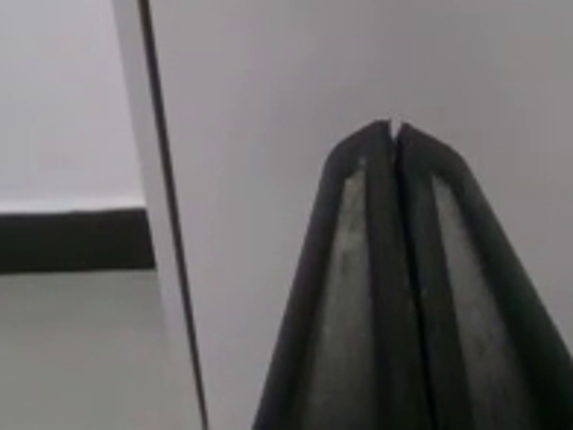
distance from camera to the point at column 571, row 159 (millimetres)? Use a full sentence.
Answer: The range from the camera to the point at column 571, row 159 is 373 millimetres.
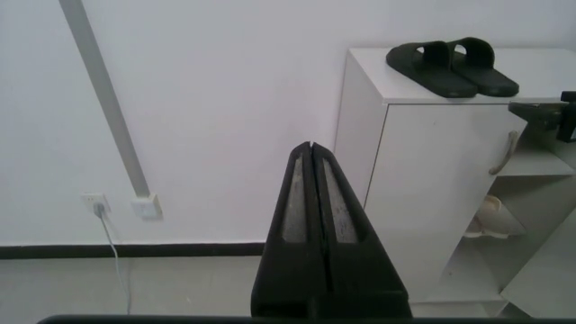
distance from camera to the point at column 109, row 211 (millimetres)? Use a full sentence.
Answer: The range from the camera to the point at column 109, row 211 is 898 millimetres.
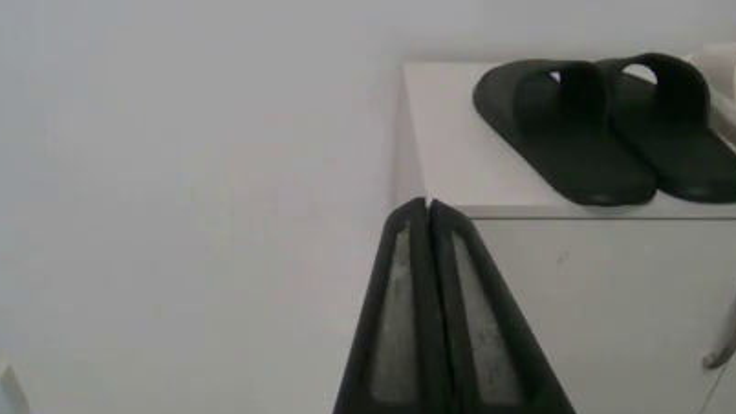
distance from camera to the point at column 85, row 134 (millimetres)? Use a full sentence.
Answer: The range from the camera to the point at column 85, row 134 is 632 millimetres.
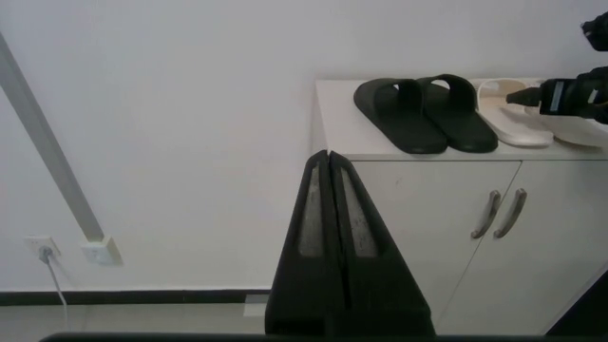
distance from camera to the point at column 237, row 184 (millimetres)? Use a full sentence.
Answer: The range from the camera to the point at column 237, row 184 is 725 millimetres.
